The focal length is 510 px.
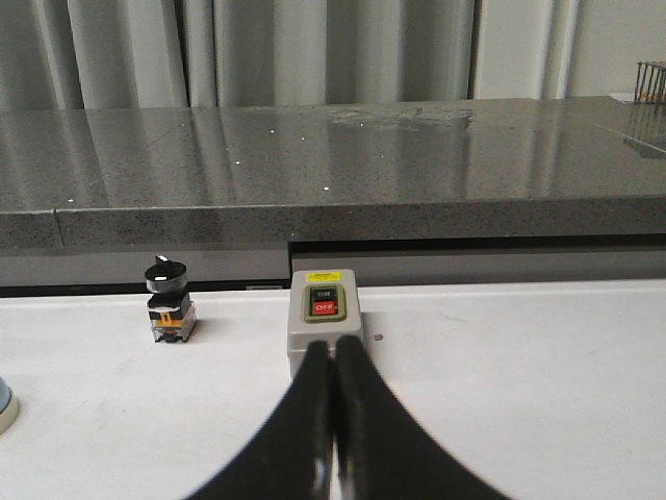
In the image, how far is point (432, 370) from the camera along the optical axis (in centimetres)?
41.2

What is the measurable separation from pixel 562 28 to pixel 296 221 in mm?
801

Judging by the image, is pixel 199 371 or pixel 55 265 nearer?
pixel 199 371

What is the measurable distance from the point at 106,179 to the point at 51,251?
0.343 feet

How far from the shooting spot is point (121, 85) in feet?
3.483

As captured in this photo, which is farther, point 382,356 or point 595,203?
point 595,203

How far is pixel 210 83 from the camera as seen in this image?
102.7 centimetres

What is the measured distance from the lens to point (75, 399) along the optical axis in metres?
0.390

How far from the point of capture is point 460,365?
1.365ft

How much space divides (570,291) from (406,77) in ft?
2.140

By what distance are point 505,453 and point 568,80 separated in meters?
0.933

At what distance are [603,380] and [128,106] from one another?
1.004 m

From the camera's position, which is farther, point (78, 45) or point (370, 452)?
point (78, 45)

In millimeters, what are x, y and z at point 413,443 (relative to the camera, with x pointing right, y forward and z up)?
(12, 73, -29)

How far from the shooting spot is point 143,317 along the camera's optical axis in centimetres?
49.2

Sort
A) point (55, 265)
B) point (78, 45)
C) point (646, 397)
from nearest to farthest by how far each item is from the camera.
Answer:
point (646, 397)
point (55, 265)
point (78, 45)

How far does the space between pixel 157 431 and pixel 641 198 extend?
46.9 centimetres

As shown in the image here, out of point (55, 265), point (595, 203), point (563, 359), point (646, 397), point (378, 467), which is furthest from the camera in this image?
point (55, 265)

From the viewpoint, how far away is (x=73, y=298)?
52.8 cm

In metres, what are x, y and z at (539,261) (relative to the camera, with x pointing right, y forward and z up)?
(0.217, 0.533, -0.025)

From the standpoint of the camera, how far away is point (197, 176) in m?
0.593

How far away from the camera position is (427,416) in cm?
36.6

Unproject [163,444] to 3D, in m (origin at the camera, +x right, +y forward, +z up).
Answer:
(-0.112, 0.348, -0.139)
